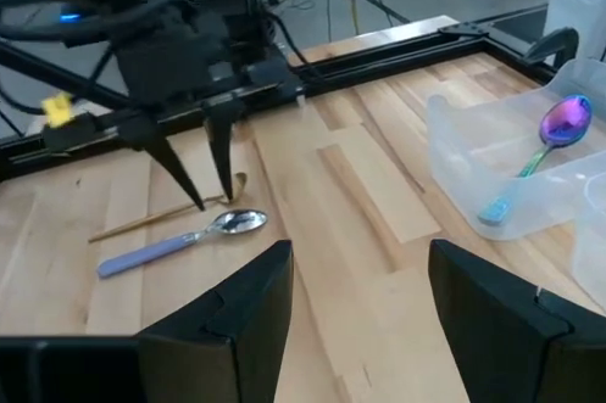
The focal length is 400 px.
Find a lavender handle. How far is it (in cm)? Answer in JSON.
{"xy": [176, 241], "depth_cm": 38.2}
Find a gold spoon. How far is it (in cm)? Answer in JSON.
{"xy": [156, 216], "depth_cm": 42.0}
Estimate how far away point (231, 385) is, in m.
0.056
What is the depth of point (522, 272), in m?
0.318
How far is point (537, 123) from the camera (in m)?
0.465
